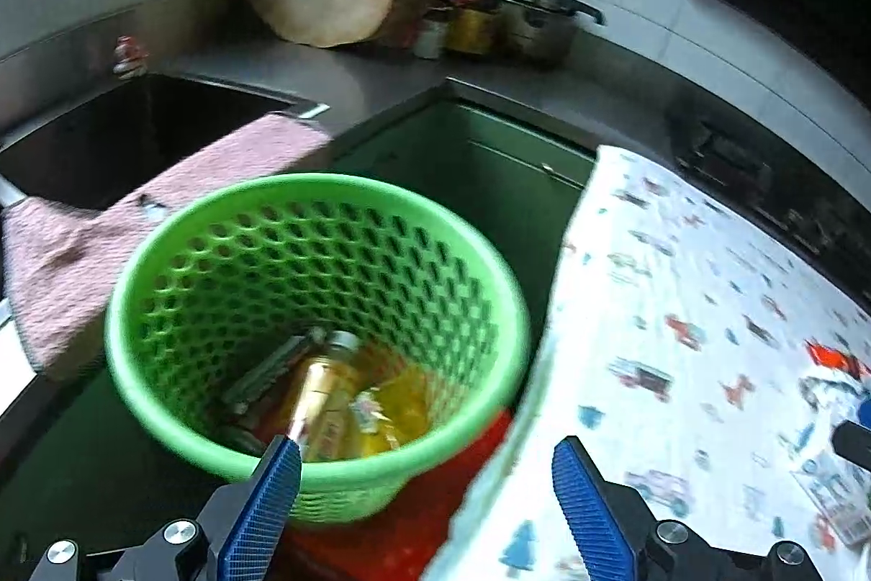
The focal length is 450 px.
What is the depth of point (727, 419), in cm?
28.3
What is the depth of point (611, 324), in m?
0.32
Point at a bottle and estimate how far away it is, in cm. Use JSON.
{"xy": [321, 397], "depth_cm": 37.4}
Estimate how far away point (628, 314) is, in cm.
33.6
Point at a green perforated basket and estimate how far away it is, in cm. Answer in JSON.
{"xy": [269, 258], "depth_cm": 37.7}
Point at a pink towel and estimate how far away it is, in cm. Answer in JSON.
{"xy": [65, 258], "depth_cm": 26.3}
